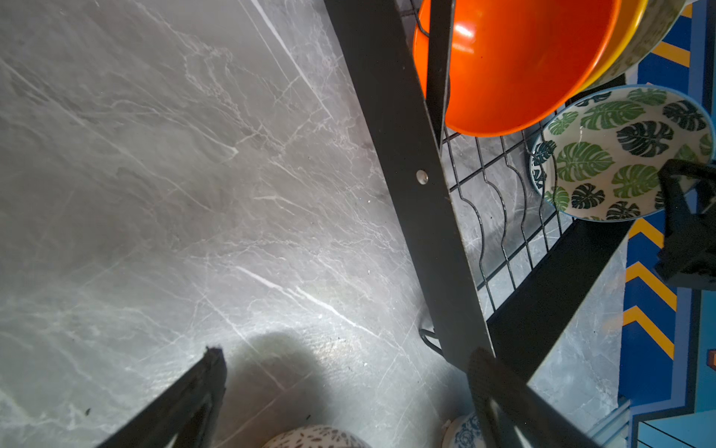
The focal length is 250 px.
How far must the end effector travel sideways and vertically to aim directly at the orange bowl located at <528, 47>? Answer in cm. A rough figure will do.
12 centimeters right, 11 centimeters up.
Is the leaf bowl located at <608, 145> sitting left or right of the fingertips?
Right.
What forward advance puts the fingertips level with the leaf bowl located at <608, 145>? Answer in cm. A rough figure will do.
21 centimeters.
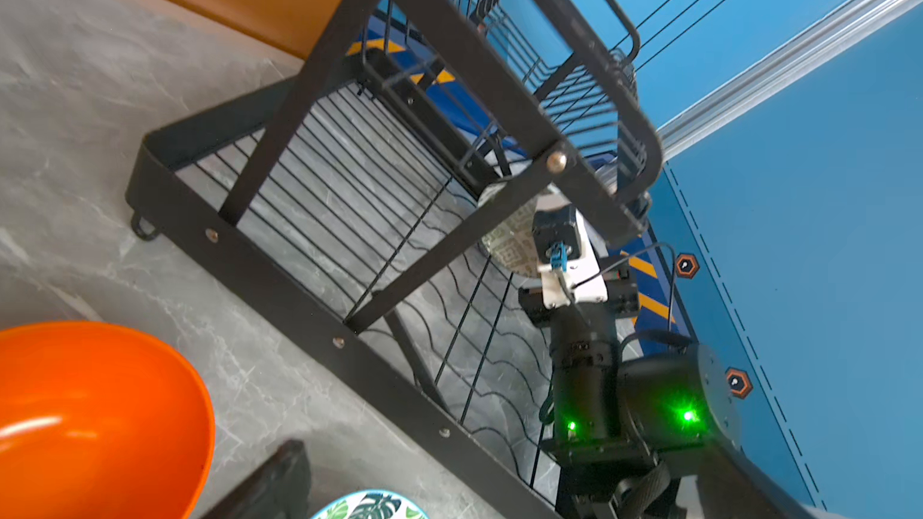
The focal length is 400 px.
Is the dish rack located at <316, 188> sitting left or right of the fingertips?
Left.
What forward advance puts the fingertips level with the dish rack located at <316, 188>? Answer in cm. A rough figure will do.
28 centimeters.
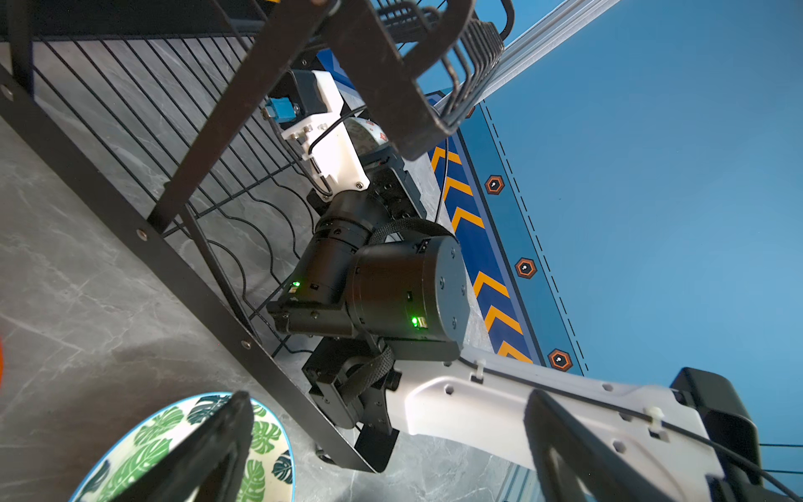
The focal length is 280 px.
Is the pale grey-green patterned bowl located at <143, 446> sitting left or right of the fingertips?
Left.
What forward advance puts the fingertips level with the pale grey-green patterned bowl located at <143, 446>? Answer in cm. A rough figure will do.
4 centimeters.
